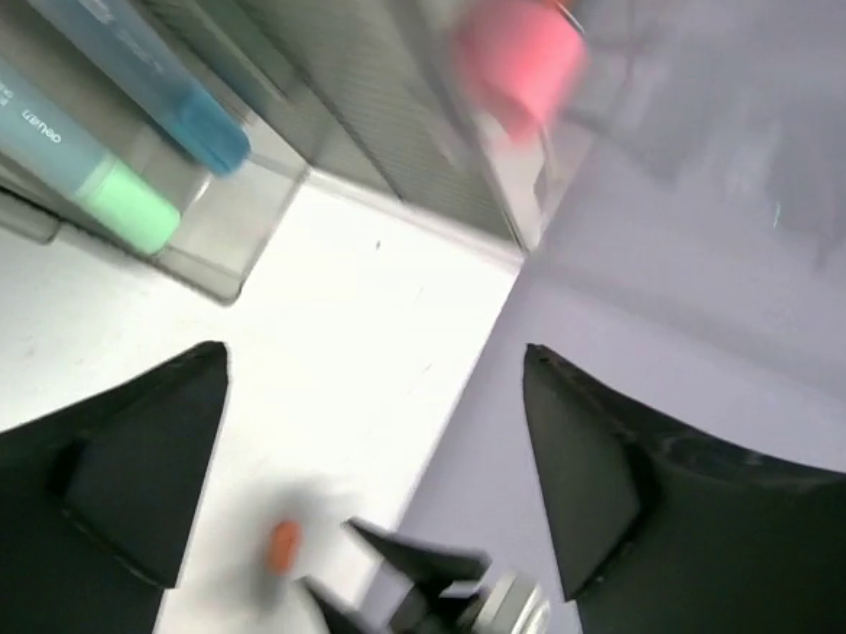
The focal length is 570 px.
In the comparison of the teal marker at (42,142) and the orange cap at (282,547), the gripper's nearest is the teal marker.
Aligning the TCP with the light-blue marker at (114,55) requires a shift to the left.
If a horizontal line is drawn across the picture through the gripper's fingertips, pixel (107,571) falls below it.
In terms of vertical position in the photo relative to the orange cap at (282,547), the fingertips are further up.
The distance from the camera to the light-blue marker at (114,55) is 19.6 centimeters.
